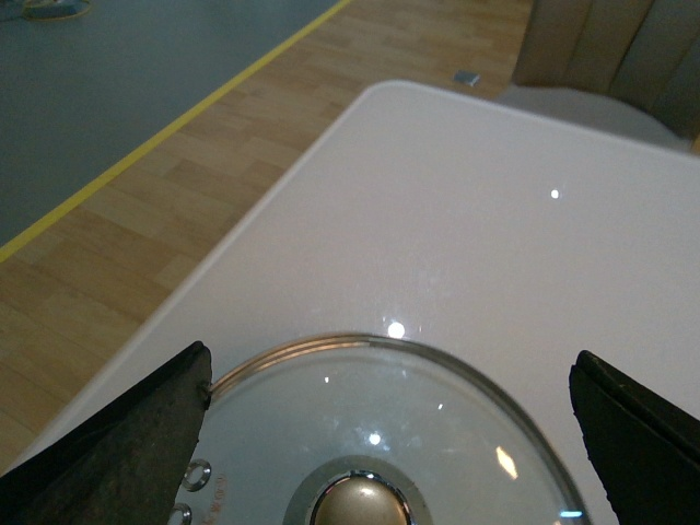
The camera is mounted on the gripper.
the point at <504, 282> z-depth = 335mm
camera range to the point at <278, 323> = 306mm
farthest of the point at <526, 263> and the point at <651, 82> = the point at <651, 82>
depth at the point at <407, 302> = 320mm
